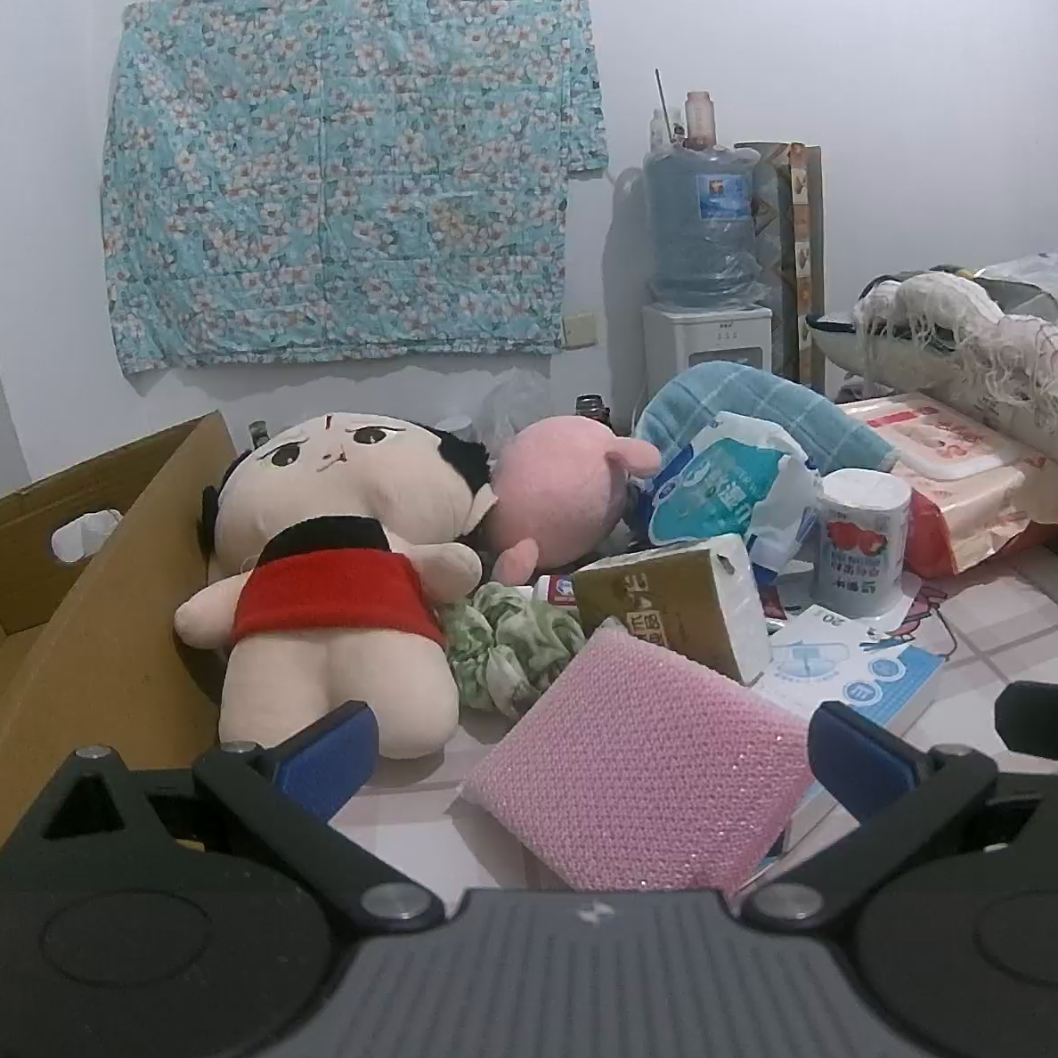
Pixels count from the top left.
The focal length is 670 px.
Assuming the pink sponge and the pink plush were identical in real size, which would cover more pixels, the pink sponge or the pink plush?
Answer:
The pink sponge
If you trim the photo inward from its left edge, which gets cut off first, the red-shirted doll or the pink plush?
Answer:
The red-shirted doll
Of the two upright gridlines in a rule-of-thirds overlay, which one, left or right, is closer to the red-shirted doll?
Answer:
Left
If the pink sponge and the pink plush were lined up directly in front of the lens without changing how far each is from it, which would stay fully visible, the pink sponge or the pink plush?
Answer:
The pink sponge
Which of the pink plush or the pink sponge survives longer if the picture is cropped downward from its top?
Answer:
The pink sponge
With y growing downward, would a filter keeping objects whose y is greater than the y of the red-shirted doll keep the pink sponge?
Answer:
Yes
